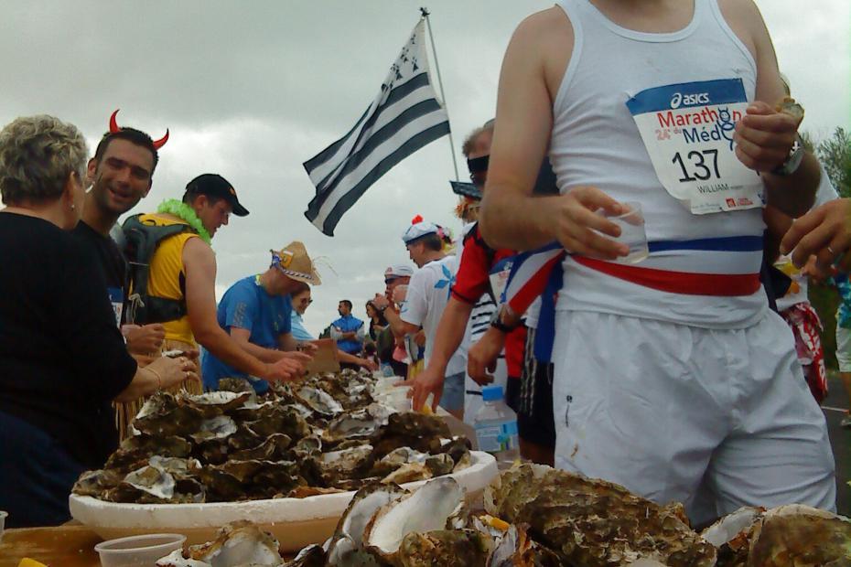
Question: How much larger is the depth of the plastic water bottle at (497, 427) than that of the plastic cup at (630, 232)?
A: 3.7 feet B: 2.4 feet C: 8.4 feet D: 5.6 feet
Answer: A

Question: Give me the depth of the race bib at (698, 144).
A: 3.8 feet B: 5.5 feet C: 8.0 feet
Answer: B

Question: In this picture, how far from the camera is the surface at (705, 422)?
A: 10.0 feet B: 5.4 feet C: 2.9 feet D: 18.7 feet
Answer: B

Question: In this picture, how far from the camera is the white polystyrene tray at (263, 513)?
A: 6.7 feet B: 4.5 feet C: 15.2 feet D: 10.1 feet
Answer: B

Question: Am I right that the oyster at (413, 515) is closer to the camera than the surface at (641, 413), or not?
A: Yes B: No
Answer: A

